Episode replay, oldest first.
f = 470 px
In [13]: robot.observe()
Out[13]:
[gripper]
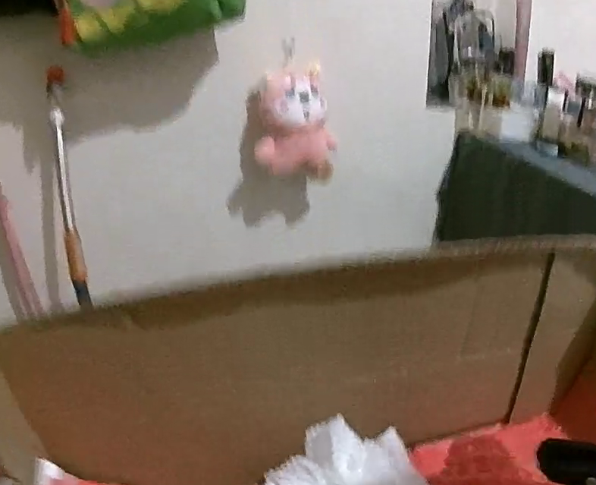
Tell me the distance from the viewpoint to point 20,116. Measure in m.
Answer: around 0.846 m
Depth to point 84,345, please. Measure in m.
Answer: around 0.181 m
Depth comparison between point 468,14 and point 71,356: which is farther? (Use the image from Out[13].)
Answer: point 468,14
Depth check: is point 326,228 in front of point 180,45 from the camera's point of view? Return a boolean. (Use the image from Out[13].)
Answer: false
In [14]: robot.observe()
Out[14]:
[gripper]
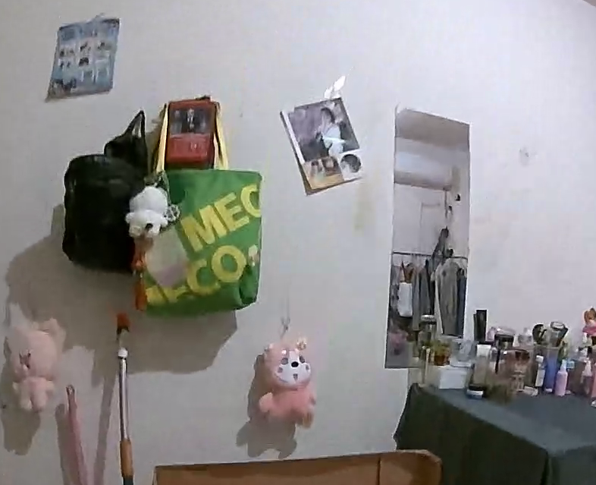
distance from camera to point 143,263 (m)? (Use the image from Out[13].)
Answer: around 1.059 m
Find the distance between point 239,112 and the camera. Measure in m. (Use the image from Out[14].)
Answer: around 1.404 m
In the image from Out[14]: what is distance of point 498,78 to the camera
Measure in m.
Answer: around 1.660 m
